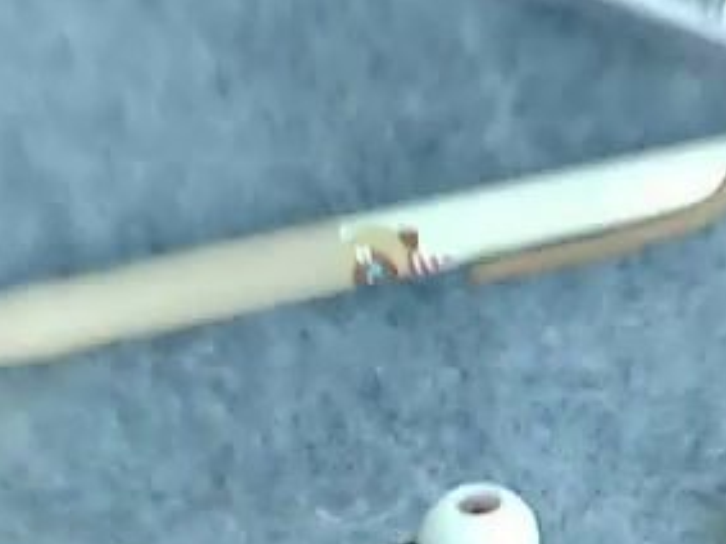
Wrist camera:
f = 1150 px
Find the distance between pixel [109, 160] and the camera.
19.8 centimetres.
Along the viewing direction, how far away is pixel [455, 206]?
18.5 centimetres.
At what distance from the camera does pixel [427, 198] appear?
19.3 centimetres.
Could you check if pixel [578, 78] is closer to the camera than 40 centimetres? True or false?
True.
